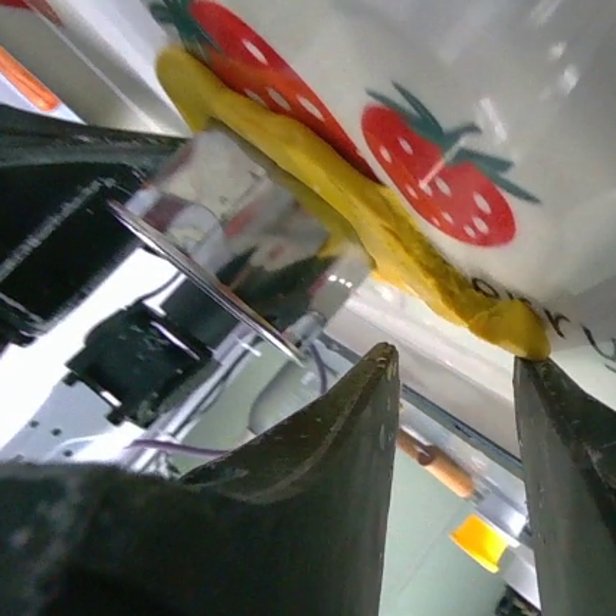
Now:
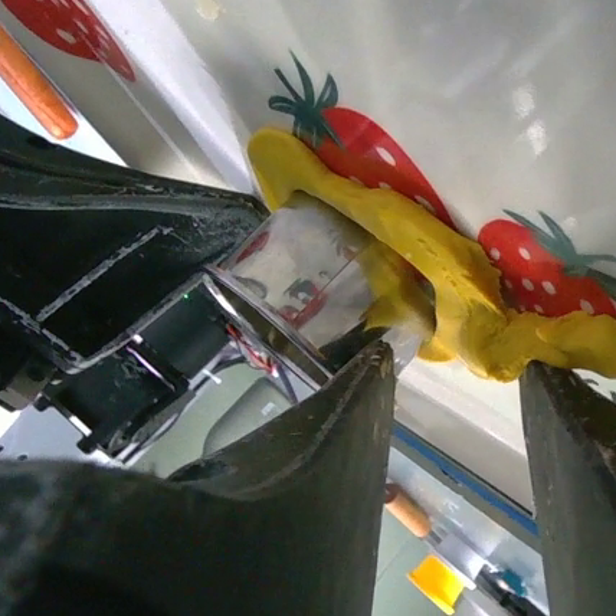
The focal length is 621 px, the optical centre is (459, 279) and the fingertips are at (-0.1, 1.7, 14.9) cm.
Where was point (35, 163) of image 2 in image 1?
out of view
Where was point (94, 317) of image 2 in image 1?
[57, 279]
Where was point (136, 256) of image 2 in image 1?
[83, 213]
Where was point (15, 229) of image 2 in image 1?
out of view
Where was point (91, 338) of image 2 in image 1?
[50, 300]
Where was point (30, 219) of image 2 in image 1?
out of view
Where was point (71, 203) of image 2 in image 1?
[2, 159]
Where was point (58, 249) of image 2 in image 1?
[1, 209]
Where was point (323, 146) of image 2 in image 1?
[210, 56]
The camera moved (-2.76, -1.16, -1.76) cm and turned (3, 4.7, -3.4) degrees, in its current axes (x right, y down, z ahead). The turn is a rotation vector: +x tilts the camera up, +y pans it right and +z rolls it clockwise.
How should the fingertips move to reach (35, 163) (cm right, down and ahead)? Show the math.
Match in image 1: out of view, so can't triangulate
Estimated depth ≈ 20.3 cm
Right of the camera ≈ -14.1 cm
Down from the camera ≈ -3.8 cm
From the fingertips = (right, down, depth) - fingertips = (-14.1, -3.8, 20.3) - (-0.1, 1.7, 14.9) = (-14.0, -5.5, 5.4) cm
Between the fingers? no
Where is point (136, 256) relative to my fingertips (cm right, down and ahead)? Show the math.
Match in image 1: (83, 213)
Lens distortion: small
With the camera's turn undone = (83, 213) rotated by (-3, -4.7, 3.4) degrees = (16, 218)
Shift in x = 16 - 136 = -120 px
Pixels from centre = 16 - 459 = -443 px
Depth = (focal length × move right - pixels from centre × move ahead) / shift = (621 × (-2.76) - (-443) × (-1.76)) / (-120) = (-1713.96 - 779.68) / (-120) = -2493.64 / (-120) = 20.8 cm
Right of the camera = (x - centre x) × depth / focal length = (136 - 459) × 20.8 / 621 = -10.8 cm
Down from the camera = (y - centre y) × depth / focal length = (256 - 279) × 20.8 / 621 = -0.8 cm
From the fingertips = (right, down, depth) - fingertips = (-10.8, -0.8, 20.8) - (-0.1, 1.7, 14.9) = (-10.7, -2.5, 5.9) cm
Between the fingers? no
